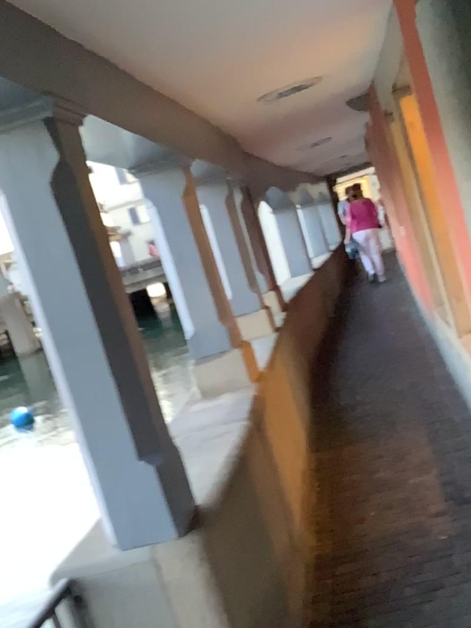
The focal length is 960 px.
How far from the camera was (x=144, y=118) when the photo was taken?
12.1 ft

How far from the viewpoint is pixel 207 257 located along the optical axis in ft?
15.2

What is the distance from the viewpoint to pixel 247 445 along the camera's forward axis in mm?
3504

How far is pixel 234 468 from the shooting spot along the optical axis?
10.4ft

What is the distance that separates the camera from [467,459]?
468cm

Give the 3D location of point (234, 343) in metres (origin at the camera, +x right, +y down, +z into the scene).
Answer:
(-0.01, 0.14, 4.59)

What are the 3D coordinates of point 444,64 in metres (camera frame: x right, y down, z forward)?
(0.69, -0.81, 3.21)

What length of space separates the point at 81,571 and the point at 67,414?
42cm

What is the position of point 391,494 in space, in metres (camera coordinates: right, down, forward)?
(0.75, 0.87, 4.53)

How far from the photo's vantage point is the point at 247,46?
11.6ft

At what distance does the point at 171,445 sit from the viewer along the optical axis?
260 cm

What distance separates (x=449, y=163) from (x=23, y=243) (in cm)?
159

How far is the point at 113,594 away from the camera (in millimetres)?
2482

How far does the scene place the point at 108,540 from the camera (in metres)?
2.50

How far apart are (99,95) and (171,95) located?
1.19m
